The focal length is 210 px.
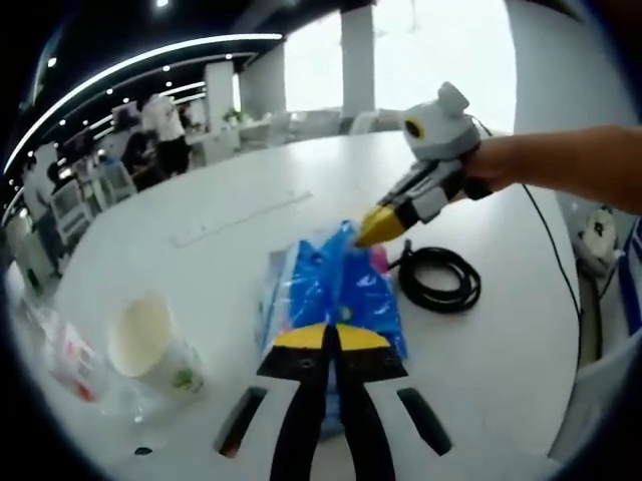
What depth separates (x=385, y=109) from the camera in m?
2.28

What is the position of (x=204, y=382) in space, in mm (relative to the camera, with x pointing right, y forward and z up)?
(-113, 132, -133)

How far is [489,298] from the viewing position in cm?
19.9

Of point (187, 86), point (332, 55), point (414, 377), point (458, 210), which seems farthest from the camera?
point (187, 86)

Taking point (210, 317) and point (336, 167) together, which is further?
point (336, 167)

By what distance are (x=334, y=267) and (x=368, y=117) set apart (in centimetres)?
136.0

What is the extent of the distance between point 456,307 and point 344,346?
0.17 metres

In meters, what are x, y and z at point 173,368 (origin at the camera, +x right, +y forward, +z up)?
(-0.104, 0.091, -0.089)

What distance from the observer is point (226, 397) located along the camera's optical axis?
125 millimetres

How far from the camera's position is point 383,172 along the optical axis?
1.841 feet

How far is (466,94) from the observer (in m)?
1.46

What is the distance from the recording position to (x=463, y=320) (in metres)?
0.18

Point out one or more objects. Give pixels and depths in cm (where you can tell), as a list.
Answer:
- white desk (503, 330)
- crinkly blue plastic pack (335, 290): 14.6 cm
- black coiled cable (438, 277)

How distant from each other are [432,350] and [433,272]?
0.11 m

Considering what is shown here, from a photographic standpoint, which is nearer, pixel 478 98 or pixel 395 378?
pixel 395 378

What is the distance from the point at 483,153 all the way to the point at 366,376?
228mm

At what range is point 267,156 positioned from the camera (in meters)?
0.78

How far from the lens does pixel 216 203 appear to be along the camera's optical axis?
17.21 inches
